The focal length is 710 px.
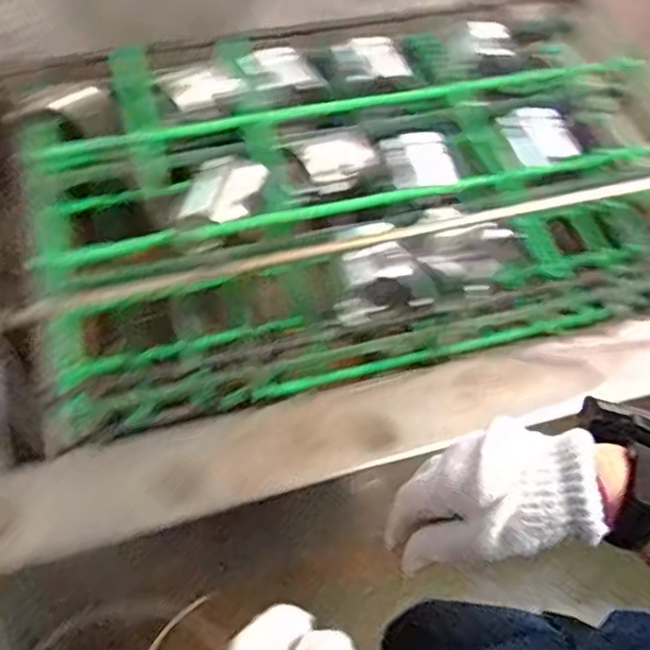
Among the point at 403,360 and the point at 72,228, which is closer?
the point at 403,360

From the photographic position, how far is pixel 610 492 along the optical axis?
0.403 m

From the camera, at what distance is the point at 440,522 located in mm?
442

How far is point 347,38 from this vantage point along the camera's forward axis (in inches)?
37.63

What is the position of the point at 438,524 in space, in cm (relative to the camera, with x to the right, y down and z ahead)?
(7.1, 12.4, 44.3)

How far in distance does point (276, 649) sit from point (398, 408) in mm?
362

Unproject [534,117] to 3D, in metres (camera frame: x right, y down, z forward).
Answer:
(0.262, -0.259, 0.880)

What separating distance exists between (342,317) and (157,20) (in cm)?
89.5

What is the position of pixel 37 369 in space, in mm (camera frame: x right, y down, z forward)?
(-292, 45, 718)

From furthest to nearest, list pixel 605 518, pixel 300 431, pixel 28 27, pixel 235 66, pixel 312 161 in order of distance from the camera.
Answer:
pixel 28 27, pixel 235 66, pixel 312 161, pixel 300 431, pixel 605 518

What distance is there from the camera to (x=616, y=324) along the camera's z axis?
31.02 inches

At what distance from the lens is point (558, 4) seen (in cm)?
102.4

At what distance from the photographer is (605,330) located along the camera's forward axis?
0.784m

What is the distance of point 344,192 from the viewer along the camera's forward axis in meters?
0.811

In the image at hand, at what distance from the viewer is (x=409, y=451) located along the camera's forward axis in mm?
709

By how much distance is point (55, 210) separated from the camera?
2.764ft

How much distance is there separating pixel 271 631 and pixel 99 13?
130.3 centimetres

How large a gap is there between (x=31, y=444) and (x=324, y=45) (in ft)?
2.065

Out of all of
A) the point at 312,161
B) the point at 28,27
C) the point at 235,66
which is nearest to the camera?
the point at 312,161

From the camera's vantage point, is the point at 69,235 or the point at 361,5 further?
the point at 361,5

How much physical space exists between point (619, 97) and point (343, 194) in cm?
44.5

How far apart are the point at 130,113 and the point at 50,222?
0.164 metres

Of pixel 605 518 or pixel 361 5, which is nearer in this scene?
pixel 605 518
